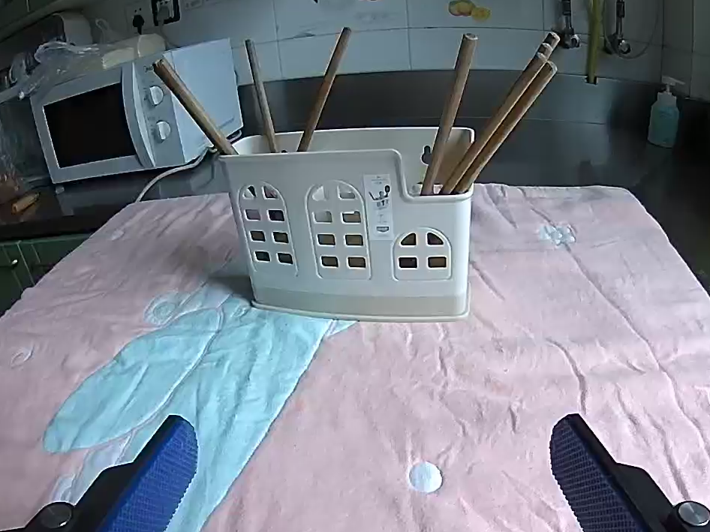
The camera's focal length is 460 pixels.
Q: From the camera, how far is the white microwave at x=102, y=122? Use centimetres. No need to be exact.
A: 83
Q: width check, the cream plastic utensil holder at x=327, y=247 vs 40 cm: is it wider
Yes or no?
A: No.
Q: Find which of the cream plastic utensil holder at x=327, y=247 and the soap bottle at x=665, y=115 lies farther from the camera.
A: soap bottle
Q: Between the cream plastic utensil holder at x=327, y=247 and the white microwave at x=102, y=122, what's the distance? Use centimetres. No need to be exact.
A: 80
